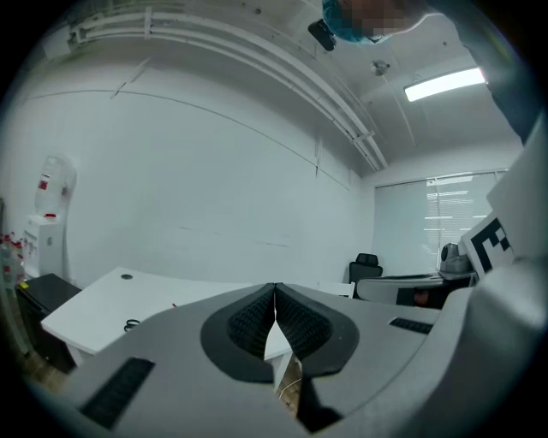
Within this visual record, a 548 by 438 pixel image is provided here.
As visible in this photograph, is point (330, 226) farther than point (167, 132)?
Yes

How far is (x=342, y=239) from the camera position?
72.46 inches

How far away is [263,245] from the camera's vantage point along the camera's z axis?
1186 millimetres

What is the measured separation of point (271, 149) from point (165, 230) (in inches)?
48.10

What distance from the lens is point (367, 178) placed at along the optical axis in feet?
7.18

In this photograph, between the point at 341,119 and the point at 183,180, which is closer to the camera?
the point at 183,180

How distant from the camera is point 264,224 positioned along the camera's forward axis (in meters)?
1.20

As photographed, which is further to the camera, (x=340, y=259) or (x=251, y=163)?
(x=340, y=259)

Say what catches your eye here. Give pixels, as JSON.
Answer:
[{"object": "scissors", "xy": [130, 325]}]

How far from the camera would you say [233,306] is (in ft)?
0.24

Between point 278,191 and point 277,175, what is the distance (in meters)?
0.16

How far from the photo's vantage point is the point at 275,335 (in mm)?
400

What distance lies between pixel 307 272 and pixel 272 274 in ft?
1.62

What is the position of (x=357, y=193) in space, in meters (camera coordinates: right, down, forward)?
(1.600, -0.499, 2.175)

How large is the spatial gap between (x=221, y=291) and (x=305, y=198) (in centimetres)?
123.8

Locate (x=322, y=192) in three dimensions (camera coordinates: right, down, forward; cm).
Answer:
(65.5, -37.2, 163.2)

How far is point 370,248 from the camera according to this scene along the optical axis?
1.94 m

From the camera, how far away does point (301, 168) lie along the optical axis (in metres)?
1.46
